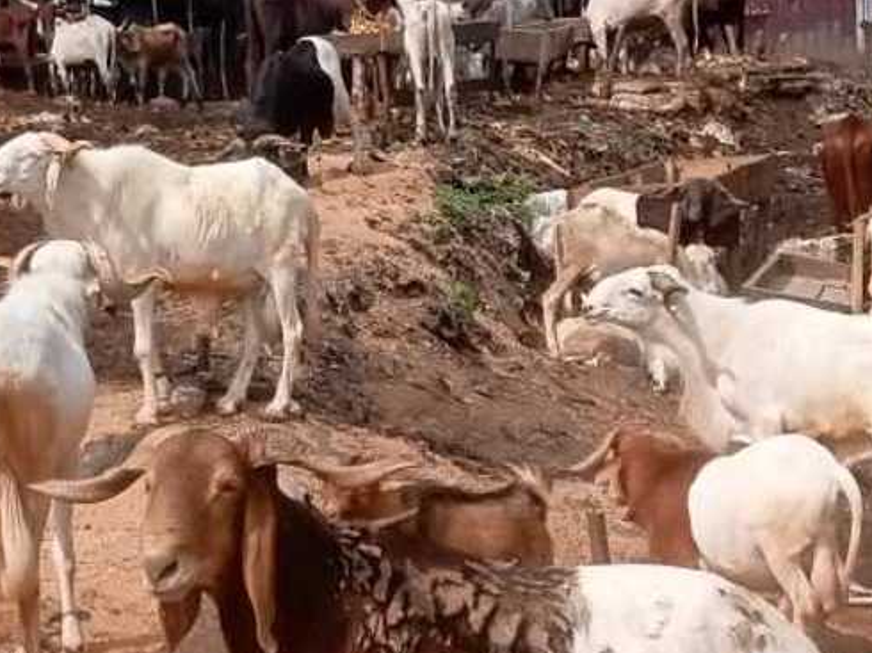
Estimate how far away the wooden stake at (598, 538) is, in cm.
677.7
